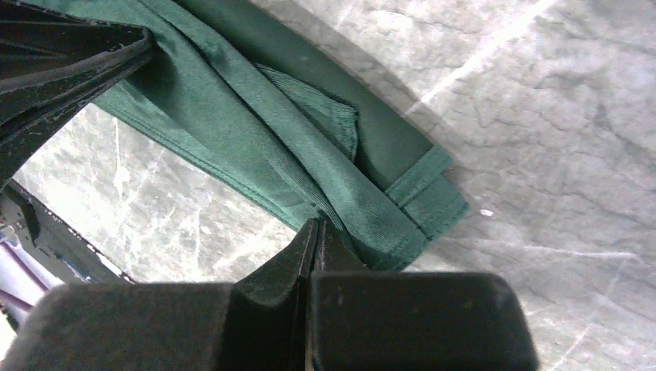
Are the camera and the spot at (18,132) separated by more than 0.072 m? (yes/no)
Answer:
Yes.
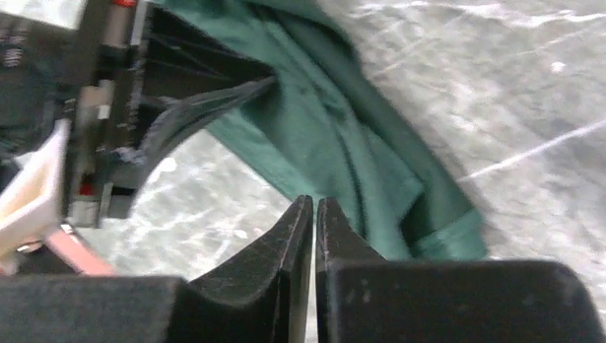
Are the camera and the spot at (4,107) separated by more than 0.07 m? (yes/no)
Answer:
Yes.
